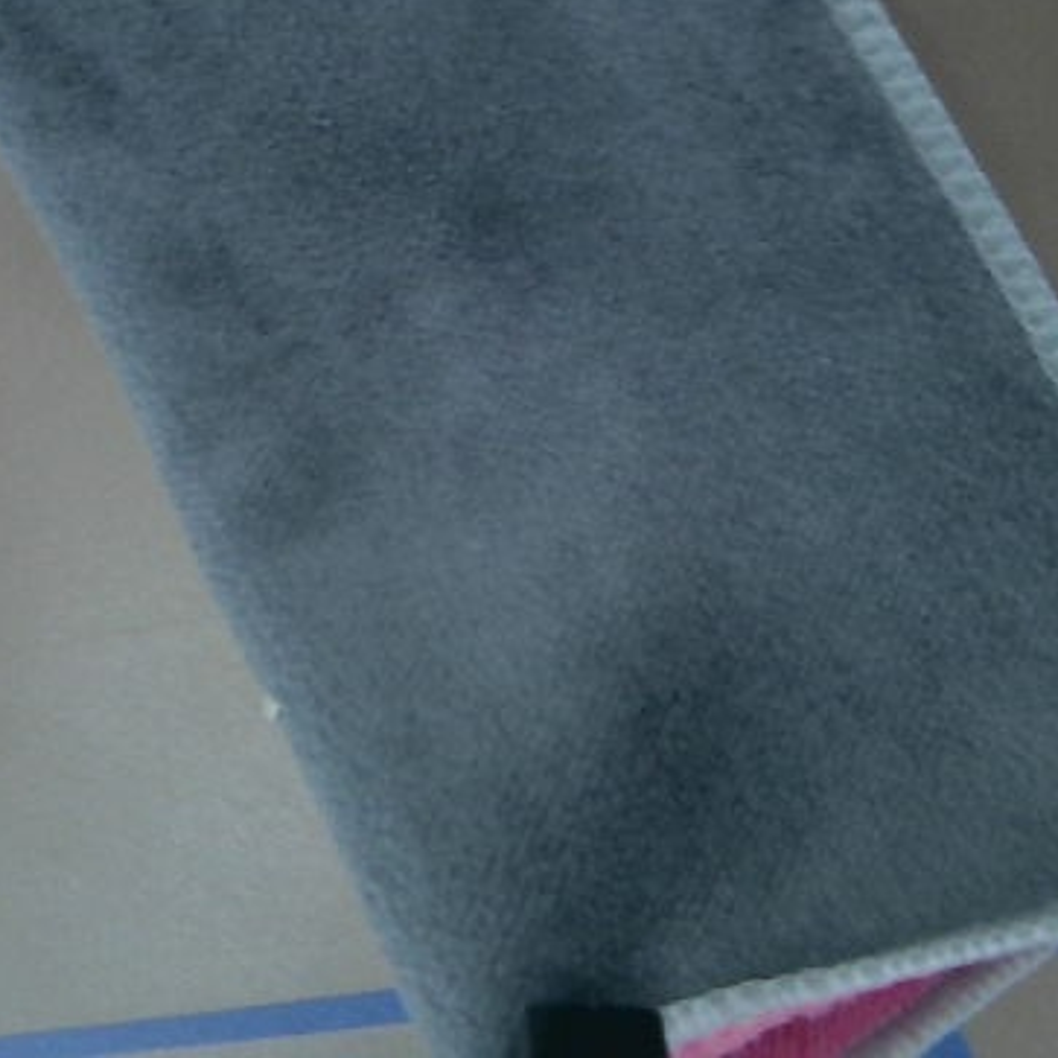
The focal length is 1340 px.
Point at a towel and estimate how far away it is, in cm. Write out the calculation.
Location: (715, 584)
Opposite edges: (193, 542), (902, 41)
Size in the image = √((902 − 193)² + (542 − 41)²) = 868 px
Physical size ≈ 13.3 cm
Distance = focal length × physical size ÷ size in the image = 1340 × 13.3 ÷ 868 = 20.5 cm
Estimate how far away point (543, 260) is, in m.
0.216
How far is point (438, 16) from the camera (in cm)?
21.5
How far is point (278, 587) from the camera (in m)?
0.208
